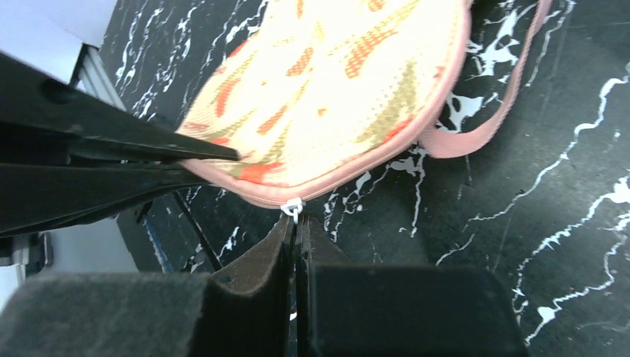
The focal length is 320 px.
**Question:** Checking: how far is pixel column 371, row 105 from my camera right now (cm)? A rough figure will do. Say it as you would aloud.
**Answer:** fourteen centimetres

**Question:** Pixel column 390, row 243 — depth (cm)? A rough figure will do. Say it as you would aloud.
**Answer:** twenty-two centimetres

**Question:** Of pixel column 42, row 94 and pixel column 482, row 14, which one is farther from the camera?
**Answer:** pixel column 482, row 14

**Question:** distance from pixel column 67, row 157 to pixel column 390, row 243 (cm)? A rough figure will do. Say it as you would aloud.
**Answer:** eighteen centimetres

